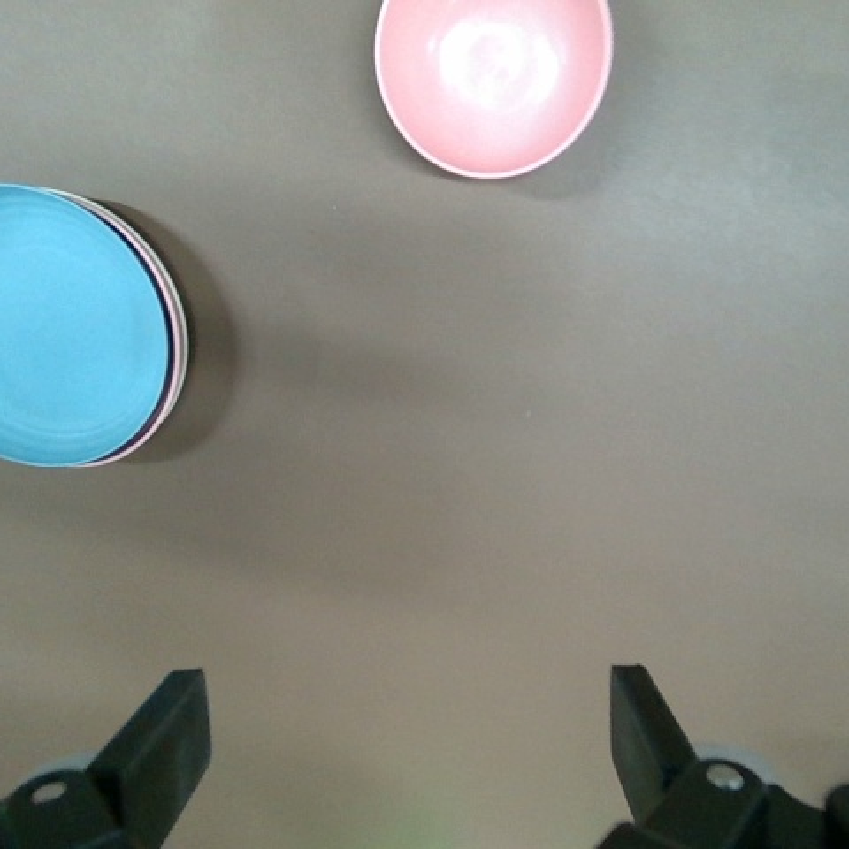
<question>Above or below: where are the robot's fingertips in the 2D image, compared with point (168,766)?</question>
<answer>above</answer>
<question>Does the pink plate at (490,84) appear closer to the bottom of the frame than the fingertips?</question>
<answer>no</answer>
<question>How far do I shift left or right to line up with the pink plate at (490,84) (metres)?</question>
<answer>0.035 m right</answer>
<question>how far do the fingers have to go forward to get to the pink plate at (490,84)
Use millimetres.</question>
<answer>301 mm</answer>
